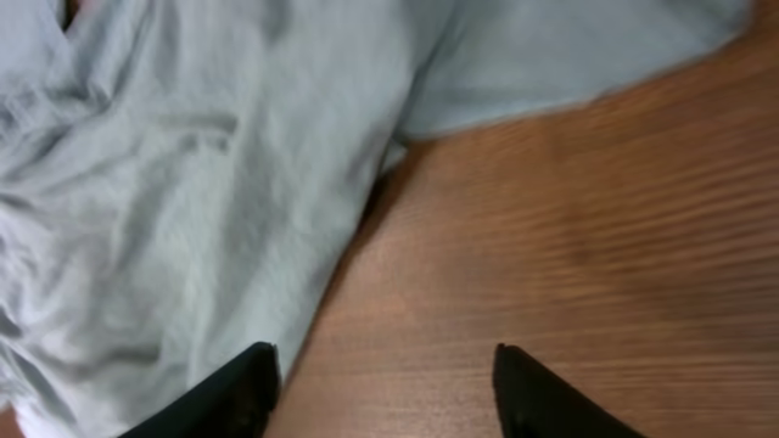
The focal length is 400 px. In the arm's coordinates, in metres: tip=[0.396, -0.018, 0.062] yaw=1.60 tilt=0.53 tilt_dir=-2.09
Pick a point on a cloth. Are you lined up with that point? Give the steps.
Cloth: pixel (203, 114)
Going straight down, the gripper lands at: (466, 280)
Gap right in the image ≈ -0.148 m
Gap up in the image ≈ 0.070 m
Image right, in the arm's axes = (cos(yaw), sin(yaw)) = (cos(1.60), sin(1.60)) = (-0.029, 1.000)
Image up, in the arm's axes = (-sin(yaw), cos(yaw)) = (-1.000, -0.029)
Move = gap right × image right + gap up × image up = -0.148 × (-0.029, 1.000) + 0.070 × (-1.000, -0.029) = (-0.066, -0.150) m
Goal = tip + move = (0.396, -0.018) + (-0.066, -0.150) = (0.330, -0.168) m
Length of the move = √((-0.066)² + (-0.150)²) = 0.164 m
Lined up (within 0.02 m)? 0.164 ≥ 0.02, so no
